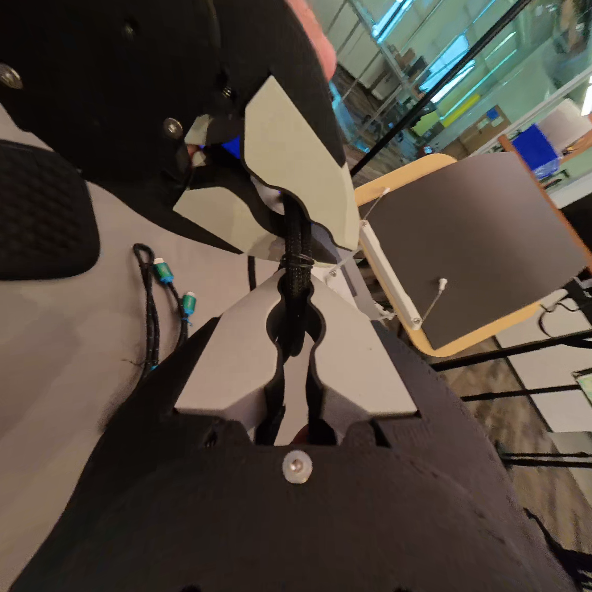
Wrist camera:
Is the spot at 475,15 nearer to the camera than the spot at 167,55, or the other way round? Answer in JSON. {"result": "spot at 167,55"}
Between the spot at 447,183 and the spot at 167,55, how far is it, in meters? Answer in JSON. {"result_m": 0.52}
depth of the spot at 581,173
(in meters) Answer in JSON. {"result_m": 2.89}
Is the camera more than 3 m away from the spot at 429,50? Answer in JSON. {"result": true}
